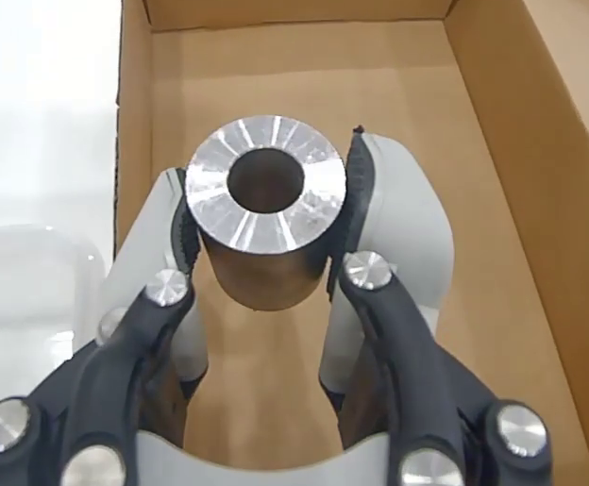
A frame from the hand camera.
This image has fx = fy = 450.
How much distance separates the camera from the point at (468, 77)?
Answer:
approximately 27.5 centimetres
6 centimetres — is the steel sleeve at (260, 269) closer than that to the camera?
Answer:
no
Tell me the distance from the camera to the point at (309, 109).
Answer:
approximately 26.4 centimetres
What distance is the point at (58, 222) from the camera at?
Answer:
approximately 23.6 centimetres
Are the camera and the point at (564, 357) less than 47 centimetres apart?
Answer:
yes
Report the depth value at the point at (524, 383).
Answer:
approximately 22.8 centimetres
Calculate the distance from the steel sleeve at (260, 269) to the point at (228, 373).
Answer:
approximately 12.4 centimetres
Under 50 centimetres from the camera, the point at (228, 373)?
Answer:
yes
